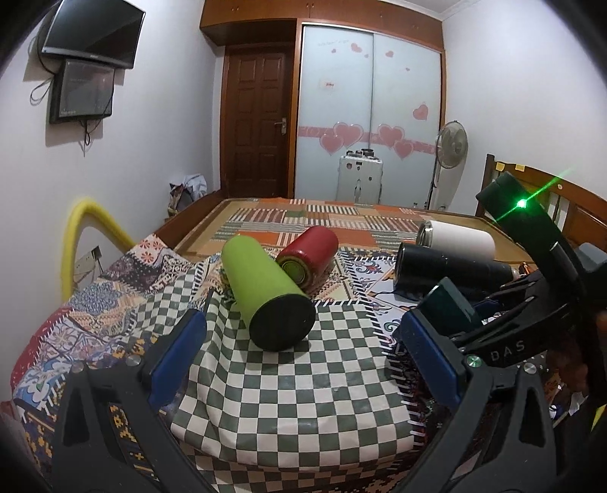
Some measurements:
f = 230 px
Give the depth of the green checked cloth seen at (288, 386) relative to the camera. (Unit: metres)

0.170 metres or so.

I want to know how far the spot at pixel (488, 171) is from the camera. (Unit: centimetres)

That's 130.3 centimetres.

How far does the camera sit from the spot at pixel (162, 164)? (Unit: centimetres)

Close to 152.1 centimetres.

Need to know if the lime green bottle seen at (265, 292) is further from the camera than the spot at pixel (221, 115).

no

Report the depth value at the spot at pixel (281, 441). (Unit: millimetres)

About 122 millimetres from the camera.

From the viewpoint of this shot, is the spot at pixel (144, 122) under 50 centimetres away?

no

